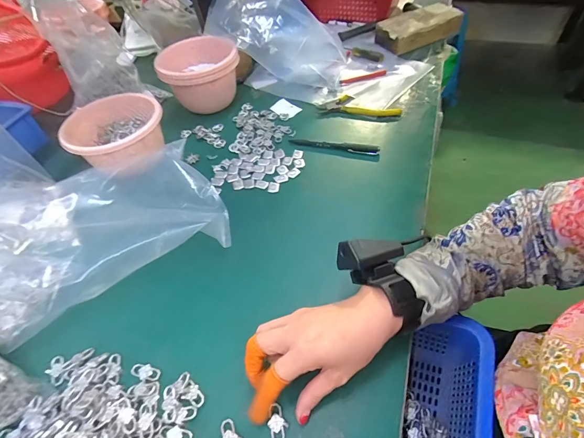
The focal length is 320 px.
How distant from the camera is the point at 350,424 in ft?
0.950

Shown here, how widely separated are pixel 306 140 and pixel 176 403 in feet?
1.389

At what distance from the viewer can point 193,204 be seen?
44.7 cm

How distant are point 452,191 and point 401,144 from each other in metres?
1.246

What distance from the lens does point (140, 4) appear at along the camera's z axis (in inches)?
33.06

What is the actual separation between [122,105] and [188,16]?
1.465 feet

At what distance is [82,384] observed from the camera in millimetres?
322

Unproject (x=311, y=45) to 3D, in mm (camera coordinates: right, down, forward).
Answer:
(40, -363, 681)

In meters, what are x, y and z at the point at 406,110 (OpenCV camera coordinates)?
(0.213, -0.202, 0.603)

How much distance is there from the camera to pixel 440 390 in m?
0.386

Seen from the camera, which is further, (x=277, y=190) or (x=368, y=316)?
(x=277, y=190)

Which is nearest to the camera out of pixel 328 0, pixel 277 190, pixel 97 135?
pixel 277 190

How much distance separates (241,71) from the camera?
75.1 cm

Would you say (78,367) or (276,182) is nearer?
(78,367)

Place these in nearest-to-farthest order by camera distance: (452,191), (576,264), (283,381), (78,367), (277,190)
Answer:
(283,381) → (576,264) → (78,367) → (277,190) → (452,191)

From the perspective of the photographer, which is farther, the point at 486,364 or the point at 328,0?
the point at 328,0

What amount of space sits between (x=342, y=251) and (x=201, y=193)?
9.00 inches

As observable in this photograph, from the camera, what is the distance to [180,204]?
44.7 centimetres

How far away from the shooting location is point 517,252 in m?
0.326

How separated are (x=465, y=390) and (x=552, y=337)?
14.0 cm

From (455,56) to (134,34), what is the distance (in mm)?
993

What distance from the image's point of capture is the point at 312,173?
51.8 cm

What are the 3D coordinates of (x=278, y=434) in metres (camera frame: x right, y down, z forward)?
(-0.012, 0.191, 0.289)
